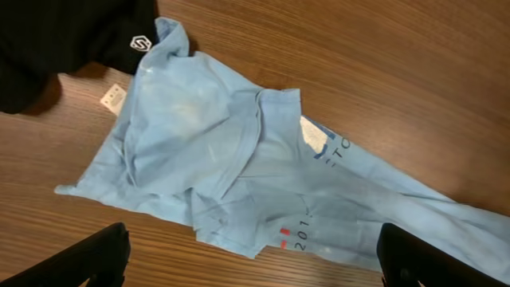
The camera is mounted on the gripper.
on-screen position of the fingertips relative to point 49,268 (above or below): above
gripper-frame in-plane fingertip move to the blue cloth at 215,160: left 1.8 in, down 2.8 in
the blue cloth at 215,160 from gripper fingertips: 7.9 in
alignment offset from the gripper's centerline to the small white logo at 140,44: left 4.5 in, up 1.9 in
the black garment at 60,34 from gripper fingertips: 9.9 in
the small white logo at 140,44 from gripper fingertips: 9.4 in
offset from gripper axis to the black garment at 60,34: left 6.7 in, up 2.3 in
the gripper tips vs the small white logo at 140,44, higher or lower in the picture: lower
